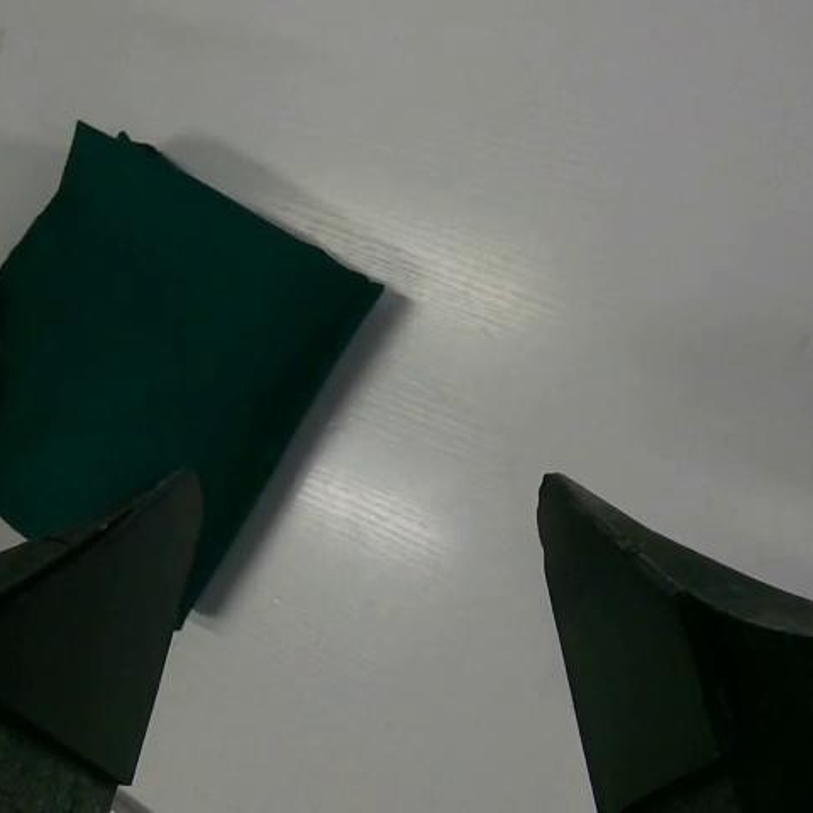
Left or right: which way must the jaws travel to line up with the cloth located at <160, 334>?
left
Tell me how much farther the gripper must advance to line up with the cloth located at <160, 334>. (in cm)
19.0 centimeters
